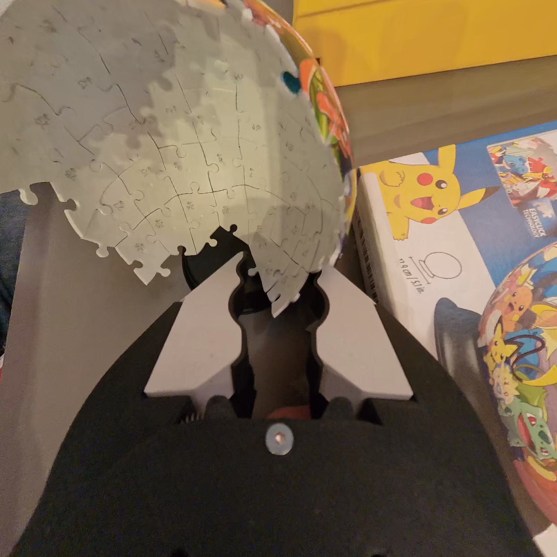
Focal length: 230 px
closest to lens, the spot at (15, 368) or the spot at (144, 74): the spot at (144, 74)
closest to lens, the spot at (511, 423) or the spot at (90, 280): the spot at (511, 423)
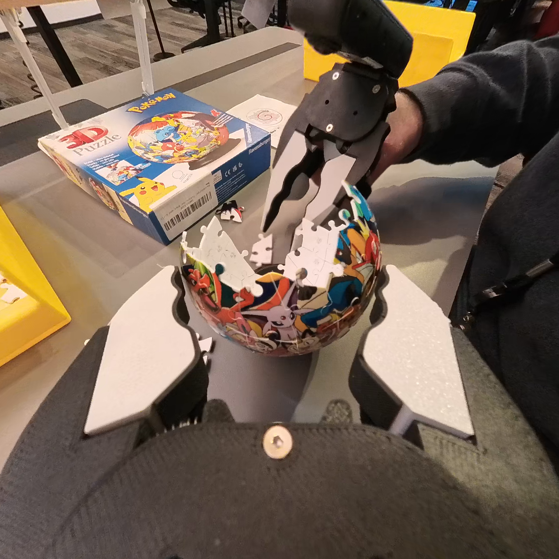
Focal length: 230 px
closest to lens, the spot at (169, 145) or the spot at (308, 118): the spot at (308, 118)
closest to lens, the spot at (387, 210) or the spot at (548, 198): the spot at (548, 198)
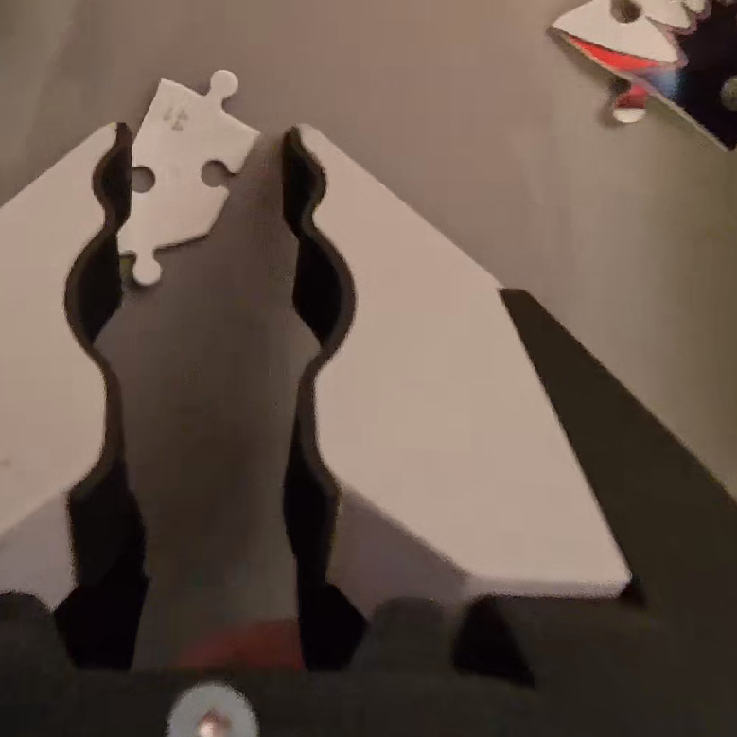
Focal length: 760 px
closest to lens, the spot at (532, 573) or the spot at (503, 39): the spot at (532, 573)
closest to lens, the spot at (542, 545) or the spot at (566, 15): the spot at (542, 545)
